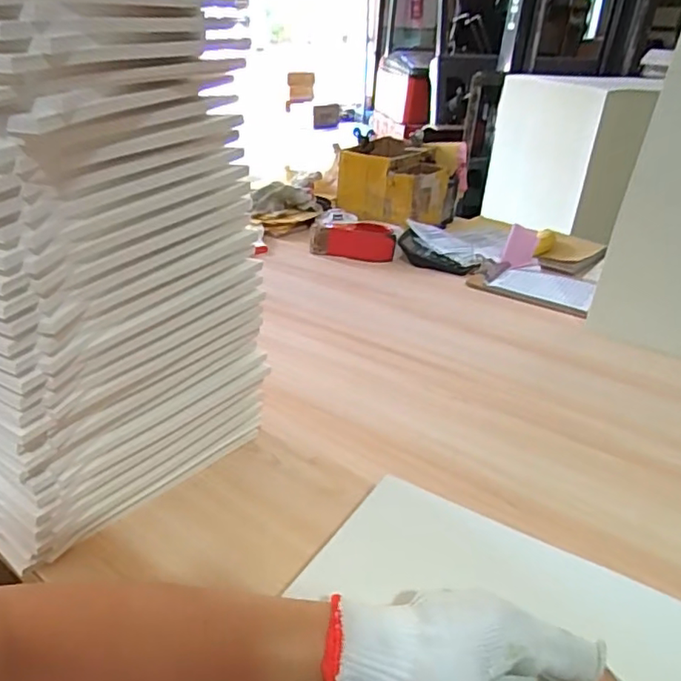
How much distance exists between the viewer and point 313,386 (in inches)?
28.94

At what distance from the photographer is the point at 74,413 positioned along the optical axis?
0.416 meters

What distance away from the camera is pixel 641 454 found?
0.654 m

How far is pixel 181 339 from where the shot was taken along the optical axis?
495 millimetres

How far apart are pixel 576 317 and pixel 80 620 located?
0.841m

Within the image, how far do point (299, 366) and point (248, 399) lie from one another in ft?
0.611

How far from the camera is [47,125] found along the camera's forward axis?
306 mm

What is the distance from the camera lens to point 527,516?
0.562 metres

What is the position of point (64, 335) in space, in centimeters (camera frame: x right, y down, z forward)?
(-18.2, -0.3, 37.9)

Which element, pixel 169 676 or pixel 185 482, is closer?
pixel 169 676

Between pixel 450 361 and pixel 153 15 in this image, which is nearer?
pixel 153 15

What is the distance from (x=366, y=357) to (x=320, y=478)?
0.879 ft

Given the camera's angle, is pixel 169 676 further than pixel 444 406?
No

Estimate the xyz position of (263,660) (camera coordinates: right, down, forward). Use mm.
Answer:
(-43, 177, 315)

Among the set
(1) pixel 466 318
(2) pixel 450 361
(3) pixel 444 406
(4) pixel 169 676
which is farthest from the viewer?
(1) pixel 466 318

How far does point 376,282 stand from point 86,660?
82.7 centimetres

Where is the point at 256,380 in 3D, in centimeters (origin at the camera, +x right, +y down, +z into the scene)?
(-8.8, 4.2, 60.6)

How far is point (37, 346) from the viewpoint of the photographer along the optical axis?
1.200 ft

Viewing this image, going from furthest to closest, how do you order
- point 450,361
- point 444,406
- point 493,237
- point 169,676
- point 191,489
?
point 493,237
point 450,361
point 444,406
point 191,489
point 169,676

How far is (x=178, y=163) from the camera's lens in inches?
17.81

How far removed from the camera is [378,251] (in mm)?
1142

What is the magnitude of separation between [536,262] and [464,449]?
24.55 inches

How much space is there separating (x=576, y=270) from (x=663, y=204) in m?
0.324
